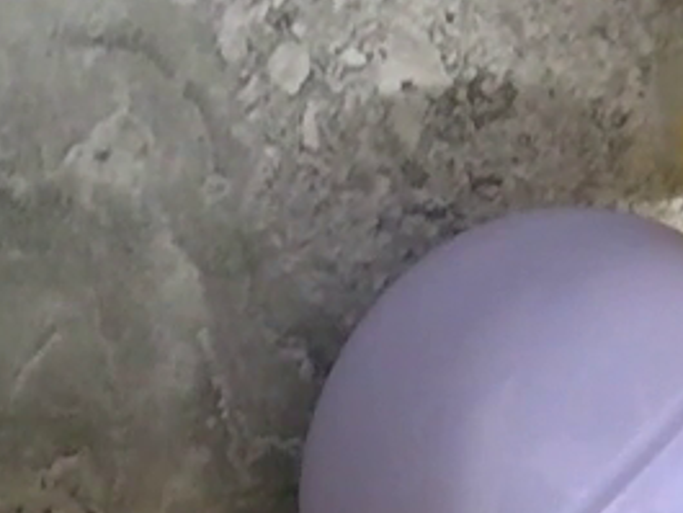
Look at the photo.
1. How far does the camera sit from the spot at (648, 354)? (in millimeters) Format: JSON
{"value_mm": 84}
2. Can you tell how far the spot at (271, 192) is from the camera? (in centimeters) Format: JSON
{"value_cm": 8.7}
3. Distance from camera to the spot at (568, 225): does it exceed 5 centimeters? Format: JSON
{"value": true}
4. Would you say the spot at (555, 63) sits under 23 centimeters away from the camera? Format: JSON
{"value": true}
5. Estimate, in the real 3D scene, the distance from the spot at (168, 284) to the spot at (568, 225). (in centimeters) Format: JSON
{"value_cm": 3.4}
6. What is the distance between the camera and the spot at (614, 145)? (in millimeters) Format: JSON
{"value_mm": 107}
